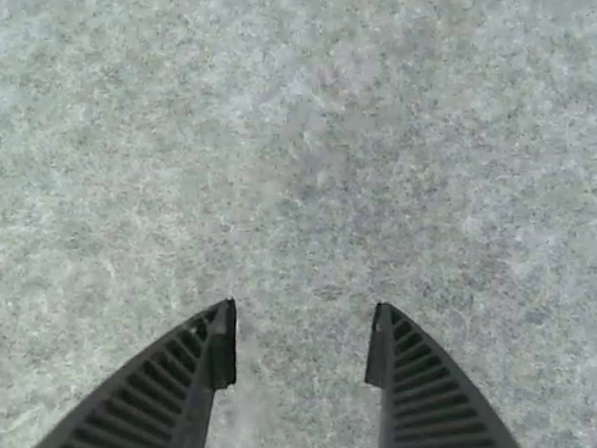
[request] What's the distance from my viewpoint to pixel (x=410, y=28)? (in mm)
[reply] 234
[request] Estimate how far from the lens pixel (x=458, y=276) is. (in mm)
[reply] 214
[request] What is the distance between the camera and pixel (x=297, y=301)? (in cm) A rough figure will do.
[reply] 22
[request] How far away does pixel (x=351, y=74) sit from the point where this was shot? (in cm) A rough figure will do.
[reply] 23
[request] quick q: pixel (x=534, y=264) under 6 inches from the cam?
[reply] No
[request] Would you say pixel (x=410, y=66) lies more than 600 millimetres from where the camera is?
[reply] No
